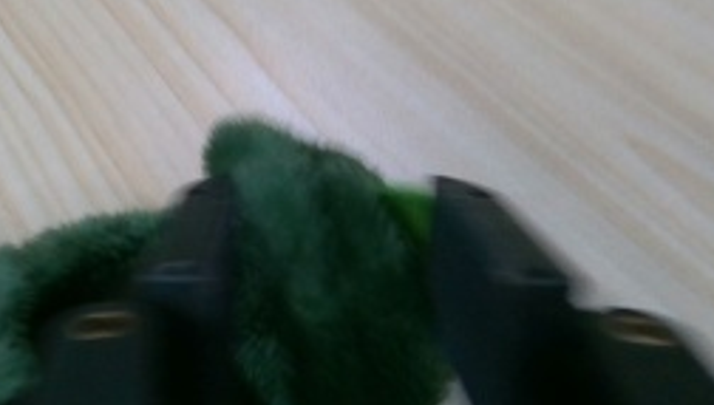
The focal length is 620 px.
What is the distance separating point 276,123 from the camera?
0.166 m

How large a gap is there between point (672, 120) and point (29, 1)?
190mm

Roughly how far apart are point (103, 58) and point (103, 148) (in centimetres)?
3.1

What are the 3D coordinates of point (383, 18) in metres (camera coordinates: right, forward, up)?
(0.007, 0.180, 0.054)

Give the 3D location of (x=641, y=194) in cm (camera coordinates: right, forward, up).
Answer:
(6.8, 16.0, 0.2)

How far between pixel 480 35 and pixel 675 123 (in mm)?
54

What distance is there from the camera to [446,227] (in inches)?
3.69

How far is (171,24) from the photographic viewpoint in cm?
17.9

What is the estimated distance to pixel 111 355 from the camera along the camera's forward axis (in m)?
0.060

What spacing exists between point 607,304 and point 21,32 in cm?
18.0

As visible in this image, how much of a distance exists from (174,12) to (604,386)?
160 millimetres

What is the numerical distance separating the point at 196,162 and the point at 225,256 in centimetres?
8.8

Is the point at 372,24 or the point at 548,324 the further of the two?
the point at 372,24

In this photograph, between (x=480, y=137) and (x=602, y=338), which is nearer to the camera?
(x=602, y=338)

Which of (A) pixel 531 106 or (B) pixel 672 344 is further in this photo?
(A) pixel 531 106

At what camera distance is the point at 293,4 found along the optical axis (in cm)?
18.2

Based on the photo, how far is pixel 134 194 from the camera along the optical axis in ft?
0.516

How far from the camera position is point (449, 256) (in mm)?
93

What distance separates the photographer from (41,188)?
0.157 meters

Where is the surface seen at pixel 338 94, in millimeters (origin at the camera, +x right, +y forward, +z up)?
(-6, 170, 30)

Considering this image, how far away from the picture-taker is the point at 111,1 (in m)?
0.182
